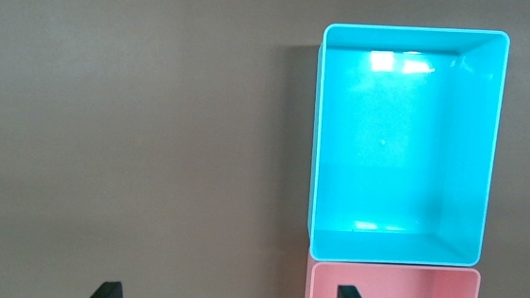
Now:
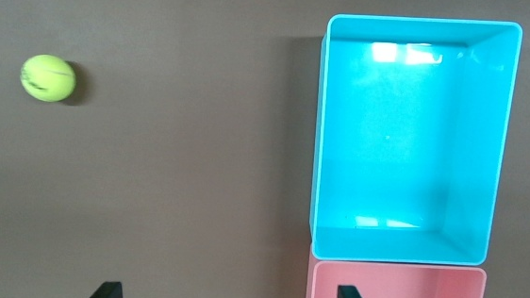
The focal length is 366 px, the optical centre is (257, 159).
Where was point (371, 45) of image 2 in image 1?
[366, 54]
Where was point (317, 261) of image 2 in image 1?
[315, 262]
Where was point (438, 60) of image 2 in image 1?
[433, 69]
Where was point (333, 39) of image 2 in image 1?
[329, 47]
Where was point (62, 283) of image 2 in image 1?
[65, 286]
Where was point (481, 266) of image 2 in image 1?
[475, 267]
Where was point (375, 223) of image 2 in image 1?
[372, 226]
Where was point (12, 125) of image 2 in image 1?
[19, 131]
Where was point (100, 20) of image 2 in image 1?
[105, 29]
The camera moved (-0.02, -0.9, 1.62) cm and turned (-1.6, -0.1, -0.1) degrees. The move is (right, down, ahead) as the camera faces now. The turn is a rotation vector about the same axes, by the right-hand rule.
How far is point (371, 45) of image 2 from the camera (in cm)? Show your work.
In image 1: (366, 54)
Lens distortion: small
With the camera's turn undone = (366, 54) rotated by (1.6, 0.1, 0.1) degrees = (368, 43)
Parallax in x = 368 - 371 = -3 px, too small to triangulate
Depth ≈ 54.5 cm
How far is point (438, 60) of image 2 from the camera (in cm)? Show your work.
In image 1: (433, 69)
Lens distortion: small
With the camera's turn undone = (433, 69) rotated by (1.6, 0.1, 0.1) degrees = (435, 58)
Parallax in x = 435 - 438 = -3 px, too small to triangulate
Depth ≈ 54.8 cm
